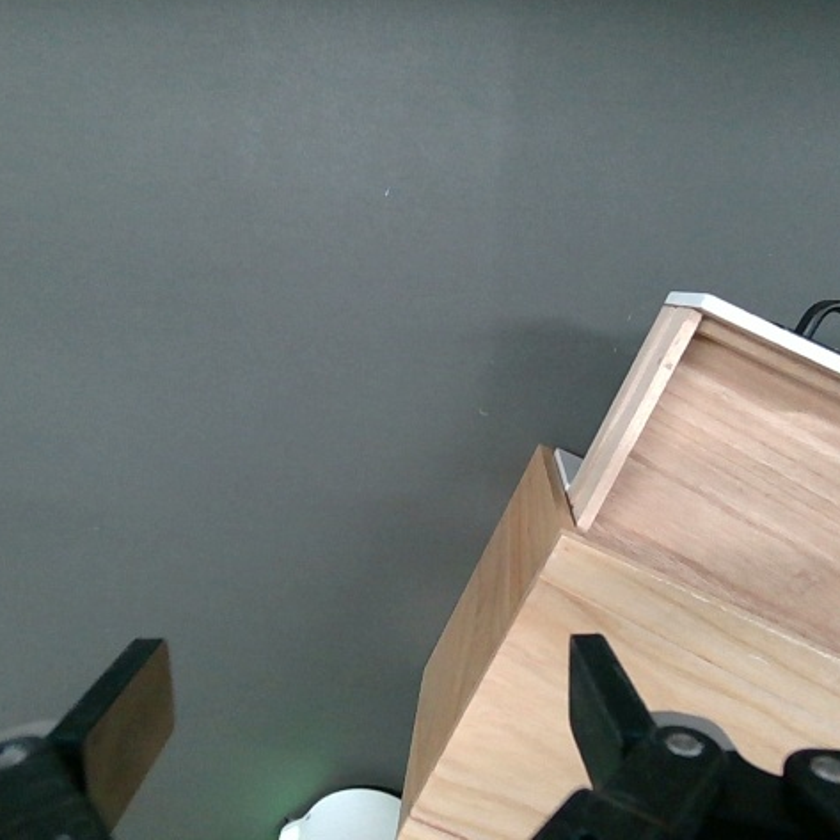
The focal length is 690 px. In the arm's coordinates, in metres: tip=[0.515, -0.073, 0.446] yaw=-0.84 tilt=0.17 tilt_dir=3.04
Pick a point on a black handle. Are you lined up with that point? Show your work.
Black handle: pixel (823, 308)
Spot straight below the gripper: (468, 388)
Error right in the picture ≈ 0.226 m
Error up in the picture ≈ 0.074 m
Picture right, in the arm's axes = (cos(yaw), sin(yaw)) = (cos(-0.84), sin(-0.84)) = (0.667, -0.745)
Picture up, in the arm's axes = (-sin(yaw), cos(yaw)) = (0.745, 0.667)
Move = error right × picture right + error up × picture up = 0.226 × (0.667, -0.745) + 0.074 × (0.745, 0.667) = (0.206, -0.119) m
New position = tip + move = (0.515, -0.073) + (0.206, -0.119) = (0.721, -0.192) m
Length of the move = √(0.206² + (-0.119)²) = 0.238 m
Lined up (within 0.02 m)? 0.238 ≥ 0.02, so no
